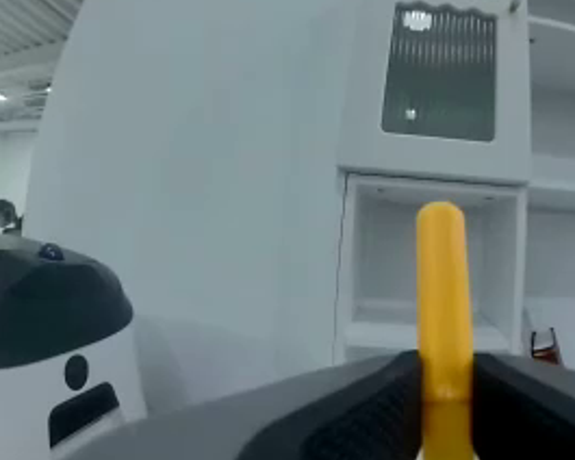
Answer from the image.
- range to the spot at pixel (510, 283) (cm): 43
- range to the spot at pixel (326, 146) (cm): 78
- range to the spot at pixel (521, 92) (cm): 40
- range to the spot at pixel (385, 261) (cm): 72
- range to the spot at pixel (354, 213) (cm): 52
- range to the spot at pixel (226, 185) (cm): 87
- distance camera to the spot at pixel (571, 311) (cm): 57
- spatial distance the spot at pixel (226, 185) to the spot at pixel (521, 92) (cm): 70
